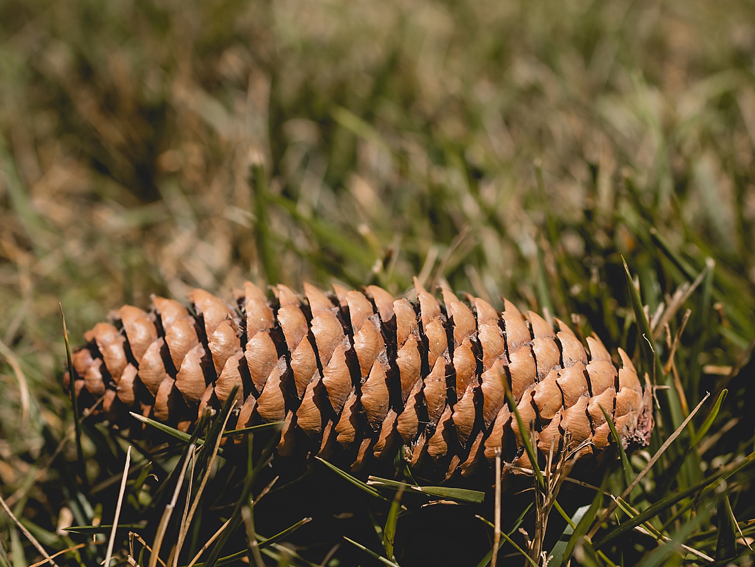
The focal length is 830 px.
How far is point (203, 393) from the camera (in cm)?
18.2
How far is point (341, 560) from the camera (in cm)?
20.6
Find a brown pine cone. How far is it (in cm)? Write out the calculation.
Location: (367, 373)
Endpoints: (77, 351), (648, 399)
Apparent span = sqrt((648 - 77)^2 + (399 - 351)^2) = 573 px
Physical span: about 12.7 cm
Distance = focal length * physical span / apparent span = 830 * 12.7 / 573 = 18.4 cm
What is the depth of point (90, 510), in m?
0.210
